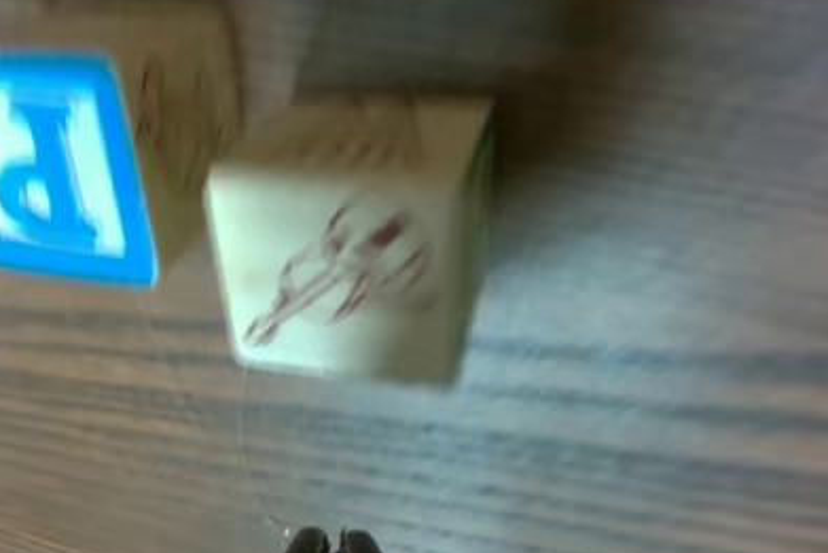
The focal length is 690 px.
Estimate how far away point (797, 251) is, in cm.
9.4
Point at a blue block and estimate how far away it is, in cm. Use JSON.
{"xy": [28, 117], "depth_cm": 8.3}
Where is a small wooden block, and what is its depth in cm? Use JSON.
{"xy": [348, 189], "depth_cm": 7.7}
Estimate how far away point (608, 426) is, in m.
0.12
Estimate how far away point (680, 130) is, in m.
0.09
